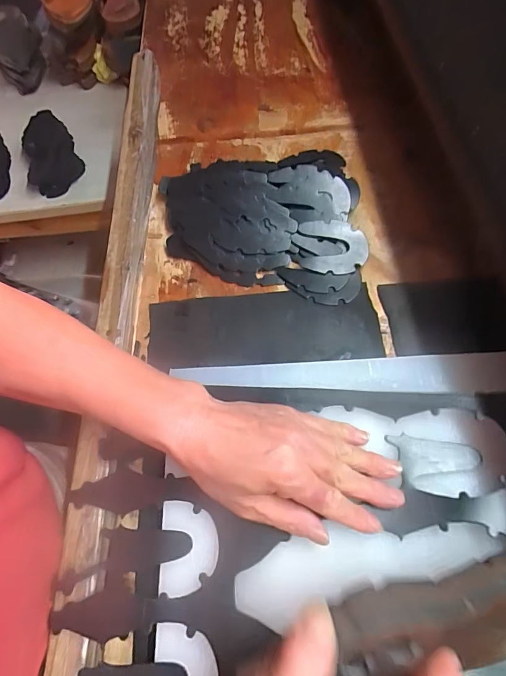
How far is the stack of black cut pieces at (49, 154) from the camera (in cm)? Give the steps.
Endpoints: (47, 109), (48, 198)
Physical size ~ 19.1 cm
Size in pixels = sqrt((48 - 47)**2 + (198 - 109)**2) = 89 px
Focal length ~ 400 px
Distance from the camera = focal length * physical size / size in pixels = 400 * 19.1 / 89 = 85.8 cm
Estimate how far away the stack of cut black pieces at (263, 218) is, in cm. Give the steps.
Endpoints: (166, 243), (368, 243)
Physical size ~ 23.5 cm
Size in pixels = 368 - 166 = 202 px
Distance from the camera = focal length * physical size / size in pixels = 400 * 23.5 / 202 = 46.5 cm
